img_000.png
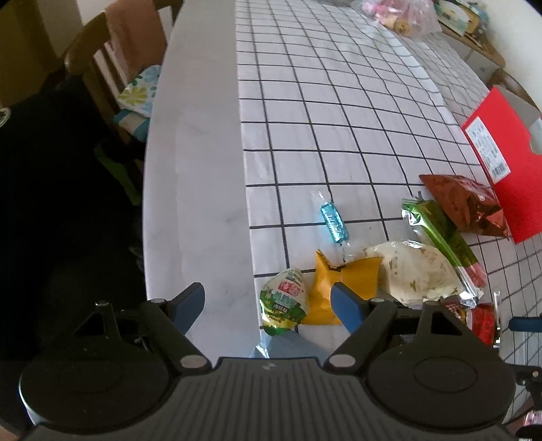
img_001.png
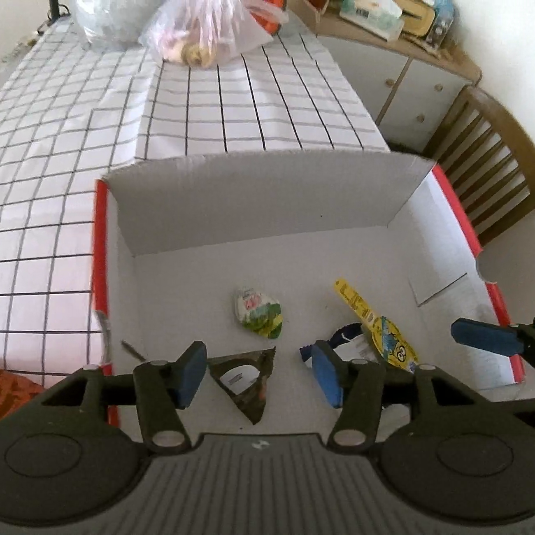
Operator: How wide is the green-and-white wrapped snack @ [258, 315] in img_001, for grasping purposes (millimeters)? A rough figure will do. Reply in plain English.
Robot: The green-and-white wrapped snack @ [258, 315] in img_001: about 42 mm.
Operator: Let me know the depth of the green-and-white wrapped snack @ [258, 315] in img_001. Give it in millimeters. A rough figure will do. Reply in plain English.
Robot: The green-and-white wrapped snack @ [258, 315] in img_001 sits about 245 mm away.
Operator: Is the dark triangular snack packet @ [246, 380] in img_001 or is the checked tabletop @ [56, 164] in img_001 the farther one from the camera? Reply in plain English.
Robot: Farther: the checked tabletop
